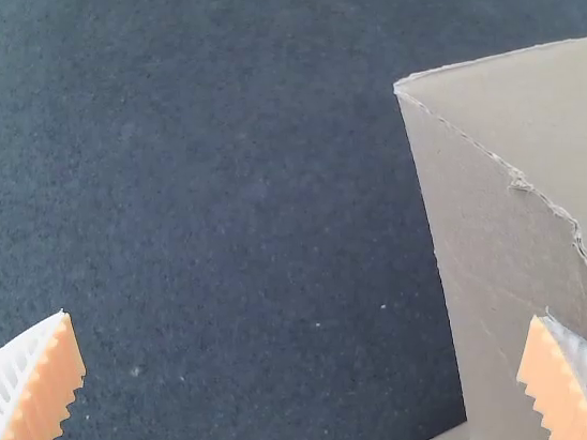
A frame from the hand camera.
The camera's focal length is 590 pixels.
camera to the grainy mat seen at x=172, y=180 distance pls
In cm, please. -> Approximately 31.7 cm.
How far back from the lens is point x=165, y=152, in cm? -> About 32.4 cm.
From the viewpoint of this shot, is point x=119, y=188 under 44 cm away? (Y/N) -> Y
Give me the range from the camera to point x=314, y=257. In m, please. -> About 0.305 m from the camera.
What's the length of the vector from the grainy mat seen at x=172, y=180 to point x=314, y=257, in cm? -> Just about 8.8 cm.
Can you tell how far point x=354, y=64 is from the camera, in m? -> It's about 0.355 m away.
